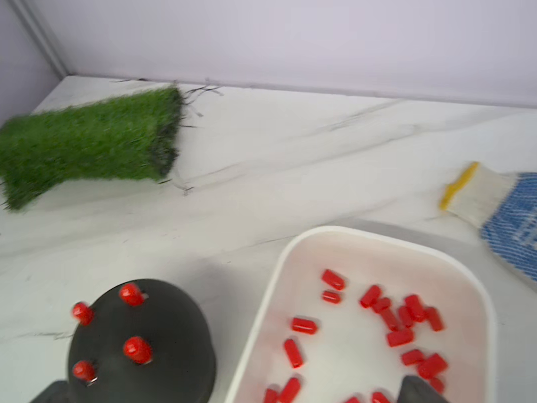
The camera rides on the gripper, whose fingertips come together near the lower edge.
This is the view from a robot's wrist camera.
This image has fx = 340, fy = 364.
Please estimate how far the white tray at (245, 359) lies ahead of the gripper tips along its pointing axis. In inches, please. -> 4.9
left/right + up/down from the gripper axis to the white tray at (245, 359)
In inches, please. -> right 0.4 and down 5.1
